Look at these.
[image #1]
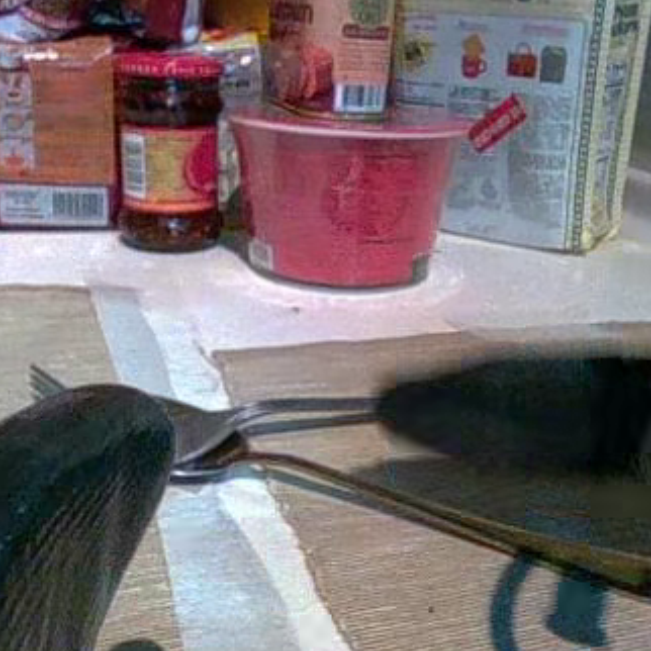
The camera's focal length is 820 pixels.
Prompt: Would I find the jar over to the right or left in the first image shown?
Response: Left.

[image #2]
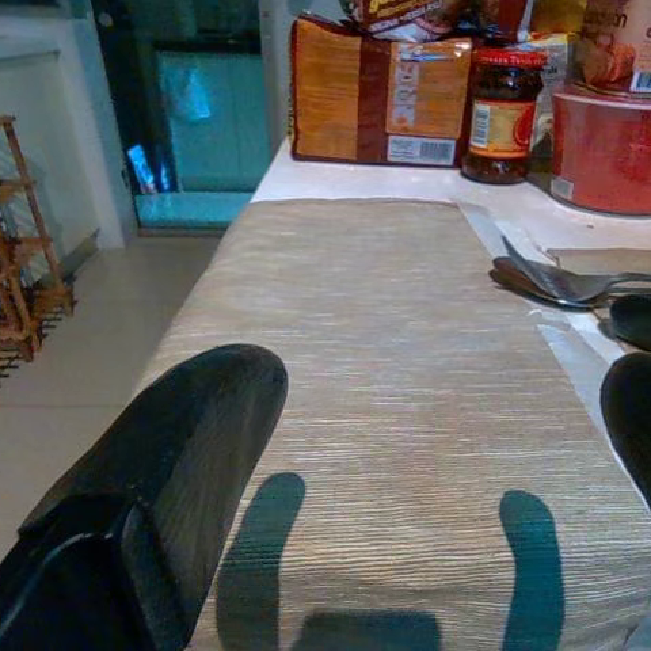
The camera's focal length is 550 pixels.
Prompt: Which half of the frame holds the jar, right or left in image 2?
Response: Right.

